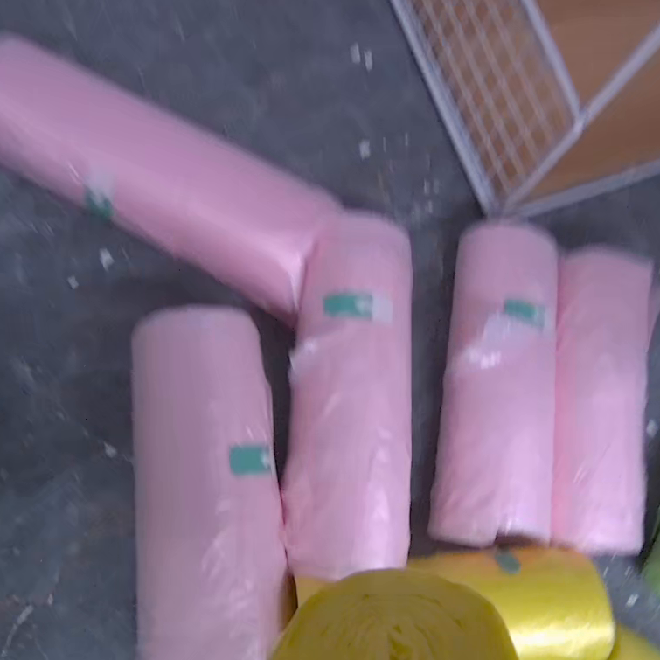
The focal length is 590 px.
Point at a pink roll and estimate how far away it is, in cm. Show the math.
Position in the image: (61, 125)
Edges: (117, 221), (172, 115)
Size in the image = √((172 - 117)² + (221 - 115)²) = 119 px
Actual size ≈ 4.4 cm
Distance from the camera = focal length × actual size / size in the image = 590 × 4.4 / 119 = 21.8 cm
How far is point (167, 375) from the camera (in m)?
0.205
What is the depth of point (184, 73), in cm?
28.0
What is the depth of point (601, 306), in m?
0.275
